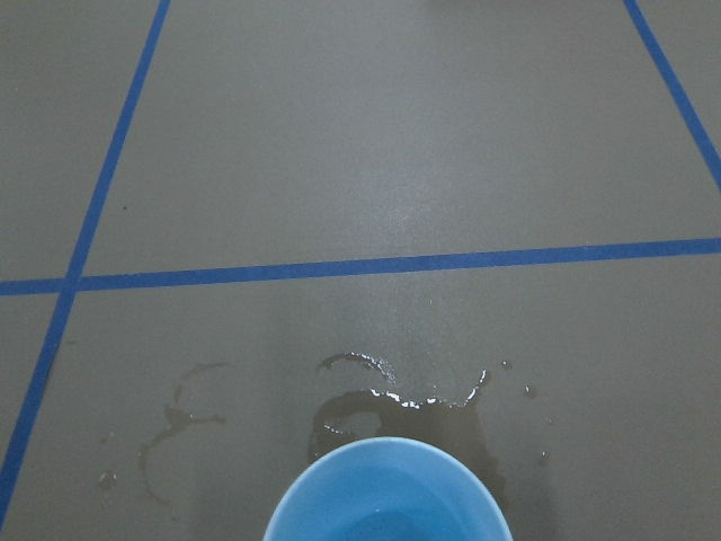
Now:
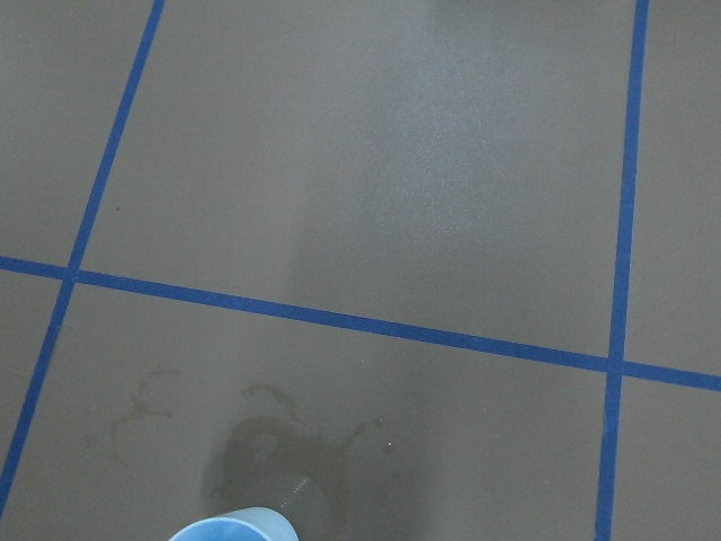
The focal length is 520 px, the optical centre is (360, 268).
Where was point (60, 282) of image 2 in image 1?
[56, 295]
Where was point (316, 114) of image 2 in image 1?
[334, 89]
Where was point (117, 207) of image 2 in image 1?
[125, 207]
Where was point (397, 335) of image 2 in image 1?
[491, 264]
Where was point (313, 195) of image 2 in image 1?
[351, 154]
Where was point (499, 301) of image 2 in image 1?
[594, 207]
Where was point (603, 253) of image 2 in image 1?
[681, 144]
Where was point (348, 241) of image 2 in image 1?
[403, 186]
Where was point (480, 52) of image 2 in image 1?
[482, 18]
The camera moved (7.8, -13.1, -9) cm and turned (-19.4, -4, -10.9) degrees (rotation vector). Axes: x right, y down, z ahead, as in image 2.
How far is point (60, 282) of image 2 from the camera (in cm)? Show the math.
Match in image 1: (56, 295)
Lens distortion: small
With the camera's turn undone = (56, 295) rotated by (19.4, 4, 10.9) degrees = (104, 61)
Shift in y = 61 - 282 = -221 px
Pixels from centre = 61 - 268 = -207 px
Depth = (focal length * move down - pixels from centre * move ahead) / shift = (520 * (-13.1) - (-207) * (-9)) / (-221) = (-6812 - 1863) / (-221) = -8675 / (-221) = 39.3 cm
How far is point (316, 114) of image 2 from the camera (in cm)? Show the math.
Match in image 1: (334, 89)
Lens distortion: small
With the camera's turn undone = (334, 89) rotated by (19.4, 4, 10.9) degrees = (430, -142)
Shift in y = -142 - 114 = -256 px
Pixels from centre = -142 - 268 = -410 px
Depth = (focal length * move down - pixels from centre * move ahead) / shift = (520 * (-13.1) - (-410) * (-9)) / (-256) = (-6812 - 3690) / (-256) = -10502 / (-256) = 41.0 cm
